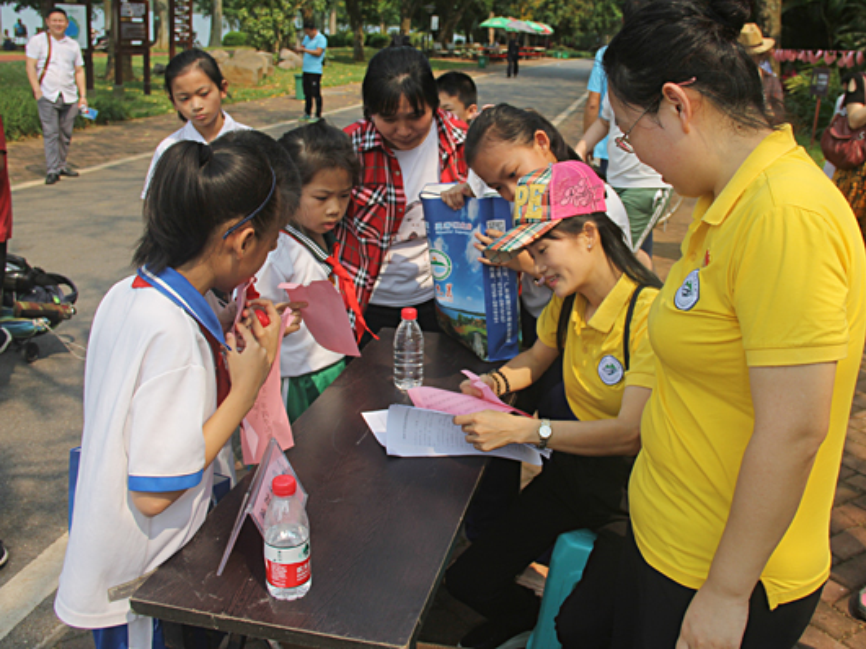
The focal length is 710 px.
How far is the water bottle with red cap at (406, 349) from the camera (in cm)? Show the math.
Opposite edges: (408, 307), (408, 389)
True size ≈ 30.0 cm
Size in the image = 389 - 307 = 82 px
Distance = focal length × true size / size in the image = 710 × 30.0 / 82 = 259.8 cm
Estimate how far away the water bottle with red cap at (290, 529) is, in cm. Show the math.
Opposite edges: (284, 474), (289, 599)
True size ≈ 25.9 cm
Size in the image = √((289 - 284)² + (599 - 474)²) = 125 px
Distance = focal length × true size / size in the image = 710 × 25.9 / 125 = 147.1 cm
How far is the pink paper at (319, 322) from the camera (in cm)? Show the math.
Opposite edges: (280, 283), (359, 355)
True size ≈ 34.8 cm
Size in the image = √((359 - 280)² + (355 - 283)²) = 107 px
Distance = focal length × true size / size in the image = 710 × 34.8 / 107 = 230.9 cm
